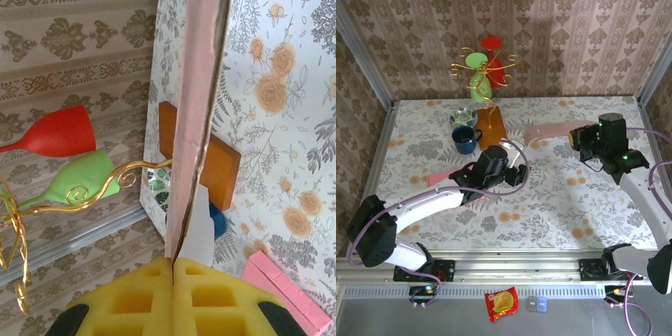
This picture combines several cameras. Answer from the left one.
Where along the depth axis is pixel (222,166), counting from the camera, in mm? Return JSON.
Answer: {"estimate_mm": 434}
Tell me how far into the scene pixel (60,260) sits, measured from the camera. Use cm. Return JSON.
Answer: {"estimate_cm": 86.2}
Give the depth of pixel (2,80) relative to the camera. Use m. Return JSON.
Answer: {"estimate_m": 0.434}
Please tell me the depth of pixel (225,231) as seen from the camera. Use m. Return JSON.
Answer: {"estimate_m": 0.526}
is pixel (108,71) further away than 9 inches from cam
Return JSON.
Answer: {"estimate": true}
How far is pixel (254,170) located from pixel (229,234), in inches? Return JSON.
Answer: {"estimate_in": 6.8}
